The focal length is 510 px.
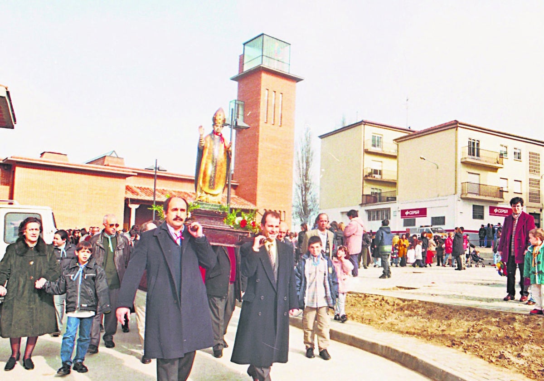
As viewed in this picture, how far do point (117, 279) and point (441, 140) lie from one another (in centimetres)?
3802

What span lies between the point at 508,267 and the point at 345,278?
10.1ft

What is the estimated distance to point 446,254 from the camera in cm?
2444

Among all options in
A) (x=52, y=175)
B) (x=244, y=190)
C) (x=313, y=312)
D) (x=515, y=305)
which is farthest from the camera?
(x=244, y=190)

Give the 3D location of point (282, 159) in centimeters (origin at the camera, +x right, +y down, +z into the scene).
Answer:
(84, -251, 4194)

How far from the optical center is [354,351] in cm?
743

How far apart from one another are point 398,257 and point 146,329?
2169 cm

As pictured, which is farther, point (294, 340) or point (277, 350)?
point (294, 340)

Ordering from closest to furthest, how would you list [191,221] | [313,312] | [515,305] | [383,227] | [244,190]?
[191,221], [313,312], [515,305], [383,227], [244,190]

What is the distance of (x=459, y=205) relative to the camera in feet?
128

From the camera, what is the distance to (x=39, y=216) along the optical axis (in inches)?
410

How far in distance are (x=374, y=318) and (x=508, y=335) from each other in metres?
2.82

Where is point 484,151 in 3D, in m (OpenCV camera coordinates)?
(17.24, -3.14, 41.38)

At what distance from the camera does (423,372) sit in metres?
6.16

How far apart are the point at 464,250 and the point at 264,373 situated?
17972 millimetres

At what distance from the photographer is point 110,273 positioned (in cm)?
745

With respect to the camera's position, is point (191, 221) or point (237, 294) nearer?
point (191, 221)

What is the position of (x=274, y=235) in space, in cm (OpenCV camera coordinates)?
(3, 48, 542)

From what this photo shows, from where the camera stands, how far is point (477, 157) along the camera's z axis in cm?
4078

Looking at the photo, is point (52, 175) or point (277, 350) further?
point (52, 175)

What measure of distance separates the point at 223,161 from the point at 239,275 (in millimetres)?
4076

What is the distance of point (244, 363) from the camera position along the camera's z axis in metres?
4.98

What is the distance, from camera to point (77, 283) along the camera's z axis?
6082mm
